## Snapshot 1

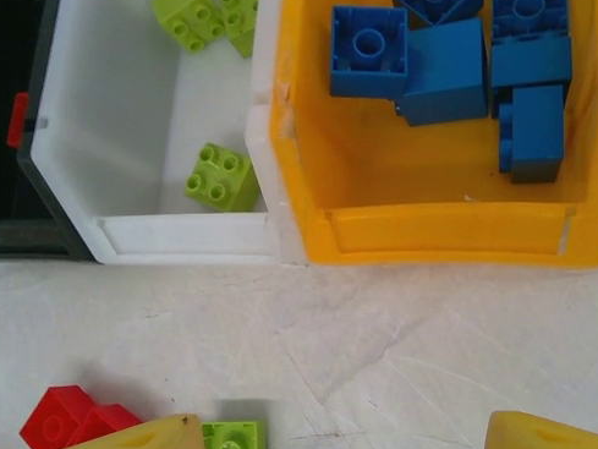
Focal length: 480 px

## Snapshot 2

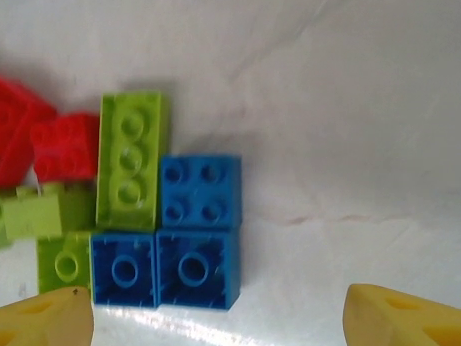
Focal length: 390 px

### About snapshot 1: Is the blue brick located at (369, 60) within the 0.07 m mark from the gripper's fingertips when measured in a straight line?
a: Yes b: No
b

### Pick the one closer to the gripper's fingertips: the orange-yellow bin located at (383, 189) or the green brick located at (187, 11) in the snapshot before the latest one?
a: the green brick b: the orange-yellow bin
b

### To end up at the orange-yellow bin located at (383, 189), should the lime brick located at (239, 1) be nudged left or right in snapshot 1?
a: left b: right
b

